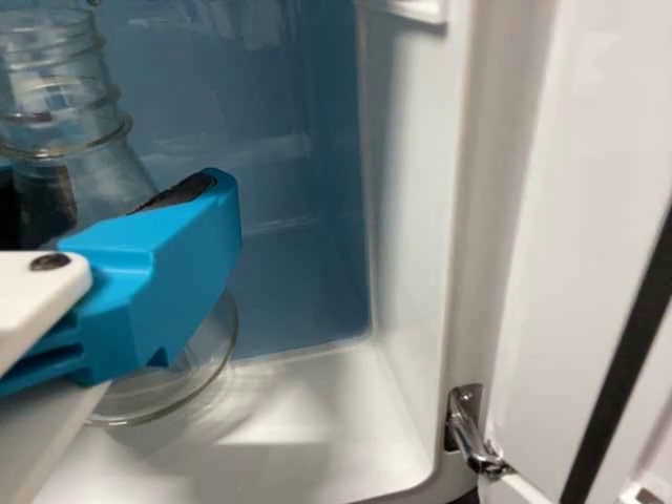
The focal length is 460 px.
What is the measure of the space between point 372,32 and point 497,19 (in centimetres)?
6.7

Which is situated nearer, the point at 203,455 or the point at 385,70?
the point at 385,70

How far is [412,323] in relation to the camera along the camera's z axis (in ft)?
0.549

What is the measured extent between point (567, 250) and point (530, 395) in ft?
0.153

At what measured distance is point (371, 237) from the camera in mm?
206

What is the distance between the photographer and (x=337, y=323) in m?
0.252

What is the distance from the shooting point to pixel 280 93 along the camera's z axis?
0.962ft

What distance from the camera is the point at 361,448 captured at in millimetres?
192

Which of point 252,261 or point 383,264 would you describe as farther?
point 252,261

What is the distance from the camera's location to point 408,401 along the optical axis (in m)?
0.190

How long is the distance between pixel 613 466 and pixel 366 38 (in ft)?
0.470

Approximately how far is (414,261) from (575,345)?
5.7cm

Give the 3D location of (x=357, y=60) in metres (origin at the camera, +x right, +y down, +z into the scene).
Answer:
(0.010, -0.073, 0.173)

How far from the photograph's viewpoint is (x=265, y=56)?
278 millimetres

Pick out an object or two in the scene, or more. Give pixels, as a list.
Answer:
- flask (63, 95)

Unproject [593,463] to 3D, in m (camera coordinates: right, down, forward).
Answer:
(0.065, 0.052, 0.115)

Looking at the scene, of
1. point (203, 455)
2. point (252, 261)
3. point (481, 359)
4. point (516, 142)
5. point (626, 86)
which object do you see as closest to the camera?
point (626, 86)

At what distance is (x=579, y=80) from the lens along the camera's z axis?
8.7cm
